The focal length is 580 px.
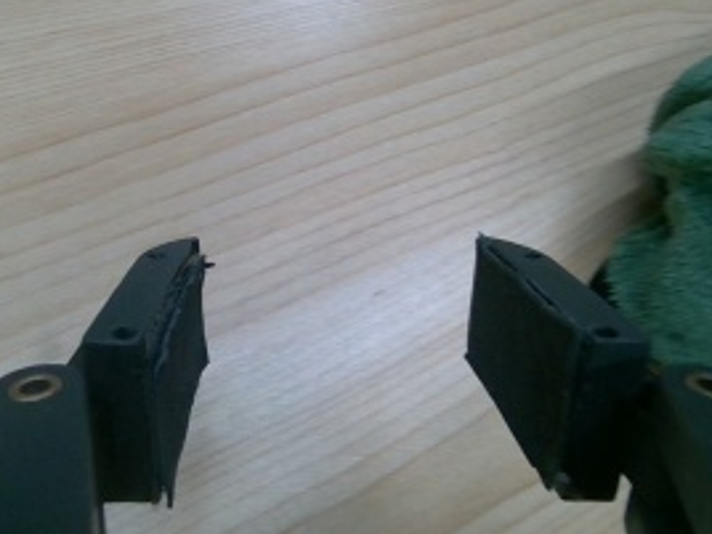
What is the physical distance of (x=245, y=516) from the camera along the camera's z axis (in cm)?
13.0

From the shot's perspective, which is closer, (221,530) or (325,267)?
(221,530)

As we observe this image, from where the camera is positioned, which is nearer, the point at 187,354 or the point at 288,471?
the point at 187,354

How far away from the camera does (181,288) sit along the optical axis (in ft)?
0.281

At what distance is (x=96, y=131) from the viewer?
16.5 cm

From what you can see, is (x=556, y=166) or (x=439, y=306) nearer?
(x=439, y=306)

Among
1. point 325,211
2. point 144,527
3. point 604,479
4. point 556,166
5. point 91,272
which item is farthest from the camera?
point 556,166

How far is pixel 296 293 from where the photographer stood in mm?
157

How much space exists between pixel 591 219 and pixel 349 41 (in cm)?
10.1

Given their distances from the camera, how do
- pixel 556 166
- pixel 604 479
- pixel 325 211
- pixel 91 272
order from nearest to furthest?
pixel 604 479
pixel 91 272
pixel 325 211
pixel 556 166

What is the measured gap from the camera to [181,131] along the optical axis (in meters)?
0.172

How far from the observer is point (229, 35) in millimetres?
194

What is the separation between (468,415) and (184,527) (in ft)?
0.245

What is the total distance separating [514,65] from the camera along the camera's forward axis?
0.218 meters

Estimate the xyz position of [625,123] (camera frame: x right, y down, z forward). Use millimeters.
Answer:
(94, -51, 216)

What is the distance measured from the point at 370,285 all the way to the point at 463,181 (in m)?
0.050

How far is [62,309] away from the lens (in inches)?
5.49

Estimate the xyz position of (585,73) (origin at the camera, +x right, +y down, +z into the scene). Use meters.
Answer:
(0.084, -0.072, 0.224)

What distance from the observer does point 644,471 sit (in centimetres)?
7.5

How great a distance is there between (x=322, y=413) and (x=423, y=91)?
4.59 inches

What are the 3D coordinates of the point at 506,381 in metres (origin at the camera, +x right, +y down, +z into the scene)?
(0.023, 0.018, 0.095)

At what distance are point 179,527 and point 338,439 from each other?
42mm

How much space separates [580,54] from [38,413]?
22.8 centimetres
